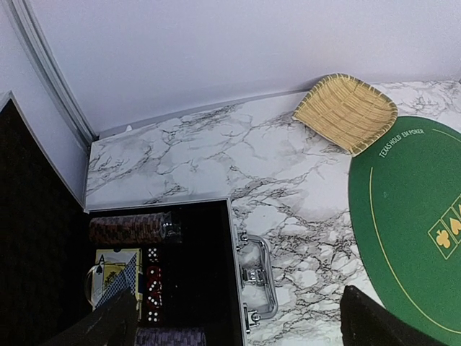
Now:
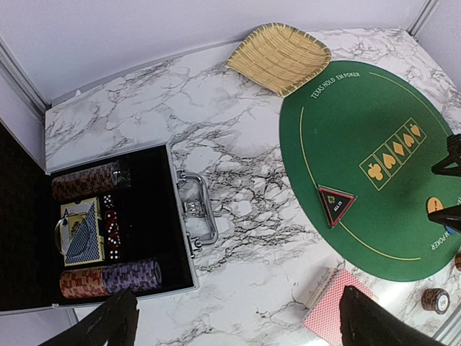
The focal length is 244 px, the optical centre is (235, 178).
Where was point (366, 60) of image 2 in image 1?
[427, 115]
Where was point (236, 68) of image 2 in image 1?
[304, 121]
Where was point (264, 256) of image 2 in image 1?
[325, 333]
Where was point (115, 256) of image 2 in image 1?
[153, 319]
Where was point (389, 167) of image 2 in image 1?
[456, 233]
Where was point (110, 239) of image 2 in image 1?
[150, 298]
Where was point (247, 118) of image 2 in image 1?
[314, 177]
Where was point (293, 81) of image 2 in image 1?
[363, 138]
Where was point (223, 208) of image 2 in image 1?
[285, 277]
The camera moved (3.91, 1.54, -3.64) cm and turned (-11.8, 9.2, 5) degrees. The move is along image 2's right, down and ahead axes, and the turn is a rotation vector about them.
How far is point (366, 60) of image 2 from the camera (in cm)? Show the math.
Same point in image 1: (427, 115)
Lens distortion: too large to triangulate
Depth by eye: about 50.1 cm
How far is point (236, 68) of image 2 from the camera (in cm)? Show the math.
Same point in image 1: (304, 121)
Lens distortion: too large to triangulate
Depth by eye: about 40.9 cm
